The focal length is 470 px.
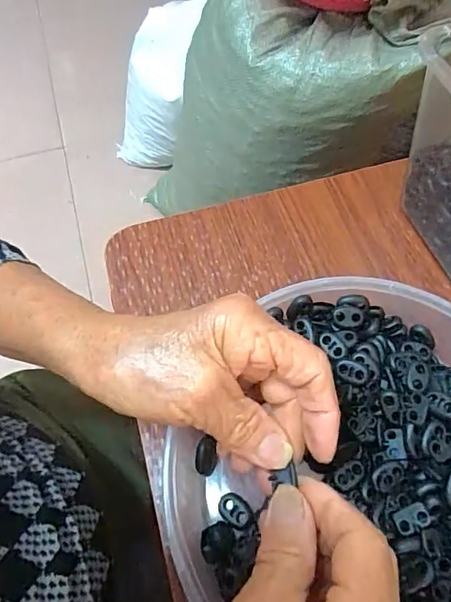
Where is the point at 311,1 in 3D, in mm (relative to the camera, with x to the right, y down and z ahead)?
(109, -379, 552)

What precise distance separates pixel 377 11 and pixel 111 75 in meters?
1.66

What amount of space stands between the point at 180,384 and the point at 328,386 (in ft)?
0.21

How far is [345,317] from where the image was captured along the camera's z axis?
1.019 ft

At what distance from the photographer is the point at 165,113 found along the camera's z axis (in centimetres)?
91.1

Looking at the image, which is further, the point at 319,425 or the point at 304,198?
the point at 304,198

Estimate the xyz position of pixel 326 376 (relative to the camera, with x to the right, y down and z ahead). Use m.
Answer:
(0.045, 0.032, 0.208)

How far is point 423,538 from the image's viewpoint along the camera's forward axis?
0.24m

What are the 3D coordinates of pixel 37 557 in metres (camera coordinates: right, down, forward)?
(-0.106, 0.144, 0.287)

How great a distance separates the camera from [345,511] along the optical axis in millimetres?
196

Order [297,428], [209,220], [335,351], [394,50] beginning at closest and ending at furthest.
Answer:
1. [297,428]
2. [335,351]
3. [209,220]
4. [394,50]

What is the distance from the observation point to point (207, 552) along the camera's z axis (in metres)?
0.26

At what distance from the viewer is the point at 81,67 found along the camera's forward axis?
1.93 meters

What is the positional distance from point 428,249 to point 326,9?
386mm

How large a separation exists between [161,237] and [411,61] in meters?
0.38

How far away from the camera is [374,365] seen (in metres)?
0.29

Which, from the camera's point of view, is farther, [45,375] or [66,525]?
[45,375]

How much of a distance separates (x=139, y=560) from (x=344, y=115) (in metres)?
0.53

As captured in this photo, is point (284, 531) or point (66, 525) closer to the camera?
point (284, 531)

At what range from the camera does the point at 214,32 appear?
601 millimetres

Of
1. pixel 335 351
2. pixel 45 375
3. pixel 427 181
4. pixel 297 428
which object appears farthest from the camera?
pixel 45 375

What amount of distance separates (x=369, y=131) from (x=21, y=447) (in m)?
0.53

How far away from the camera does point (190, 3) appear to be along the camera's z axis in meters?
0.98
